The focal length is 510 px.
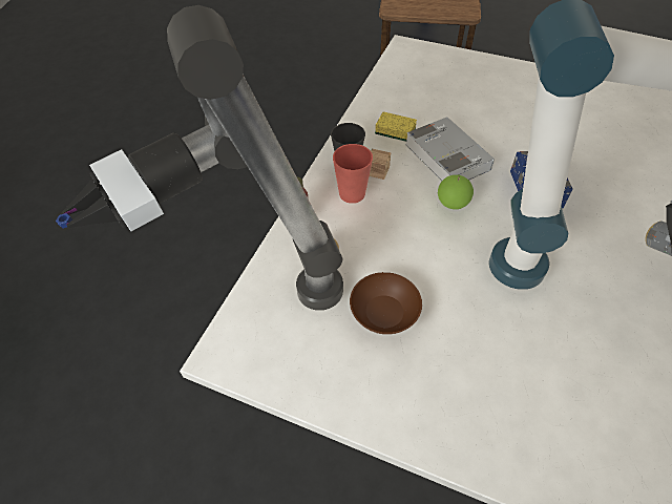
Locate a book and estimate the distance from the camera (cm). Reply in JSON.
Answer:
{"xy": [448, 150], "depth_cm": 116.9}

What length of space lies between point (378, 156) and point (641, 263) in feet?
1.899

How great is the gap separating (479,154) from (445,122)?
133 mm

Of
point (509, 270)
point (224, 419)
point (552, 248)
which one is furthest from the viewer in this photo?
point (224, 419)

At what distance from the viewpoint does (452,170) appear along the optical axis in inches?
44.42

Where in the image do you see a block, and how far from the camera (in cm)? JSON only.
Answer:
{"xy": [380, 164], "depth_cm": 113.2}

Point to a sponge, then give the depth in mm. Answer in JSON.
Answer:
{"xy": [395, 126], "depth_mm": 1235}

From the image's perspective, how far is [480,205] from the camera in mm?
1112

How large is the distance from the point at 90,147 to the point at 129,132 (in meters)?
0.189

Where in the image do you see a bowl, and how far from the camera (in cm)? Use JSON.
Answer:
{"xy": [385, 302], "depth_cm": 95.8}

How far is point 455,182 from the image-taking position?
1060 millimetres

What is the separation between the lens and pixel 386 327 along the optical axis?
926 millimetres

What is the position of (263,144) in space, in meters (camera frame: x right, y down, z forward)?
(-0.091, -0.134, 0.633)

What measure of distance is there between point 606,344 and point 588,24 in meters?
0.559

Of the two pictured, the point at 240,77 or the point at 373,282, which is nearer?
the point at 240,77

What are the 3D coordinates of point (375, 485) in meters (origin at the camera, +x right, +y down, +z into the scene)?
(0.114, 0.675, 1.468)

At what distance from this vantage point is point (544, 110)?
693 millimetres

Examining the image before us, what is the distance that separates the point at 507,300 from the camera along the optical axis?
0.961 meters

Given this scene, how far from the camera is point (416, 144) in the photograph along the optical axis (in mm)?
1195

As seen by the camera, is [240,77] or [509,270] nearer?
[240,77]

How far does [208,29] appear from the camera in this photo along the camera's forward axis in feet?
1.670
